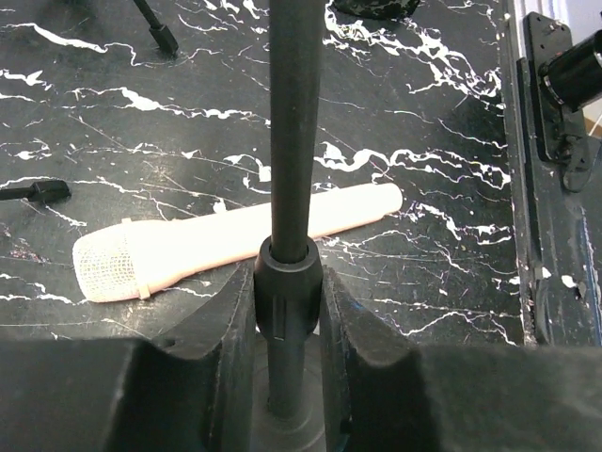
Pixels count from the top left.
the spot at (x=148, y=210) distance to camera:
258 mm.
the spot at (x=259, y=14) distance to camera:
326 mm.
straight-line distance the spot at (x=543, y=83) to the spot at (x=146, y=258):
462 mm.
